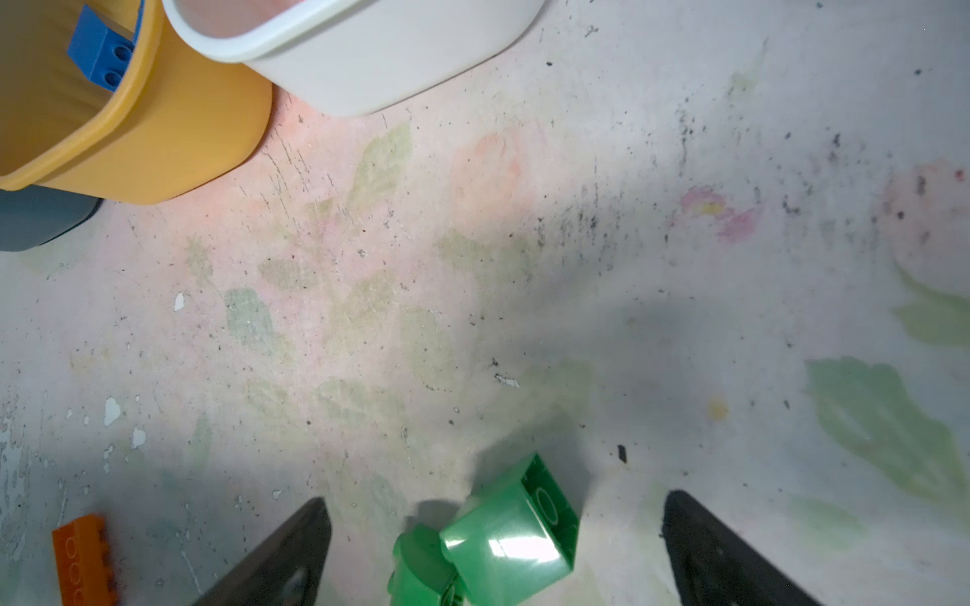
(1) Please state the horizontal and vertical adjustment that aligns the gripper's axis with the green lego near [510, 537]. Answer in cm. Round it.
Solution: 1 right and 3 down
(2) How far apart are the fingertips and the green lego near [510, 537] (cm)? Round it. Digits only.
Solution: 3
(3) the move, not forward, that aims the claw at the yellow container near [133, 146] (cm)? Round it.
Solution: 17 left and 8 up
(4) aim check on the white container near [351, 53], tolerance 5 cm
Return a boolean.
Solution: False
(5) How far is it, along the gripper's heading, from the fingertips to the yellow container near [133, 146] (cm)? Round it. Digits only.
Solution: 12
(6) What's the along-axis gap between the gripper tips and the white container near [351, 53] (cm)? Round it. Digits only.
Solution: 10
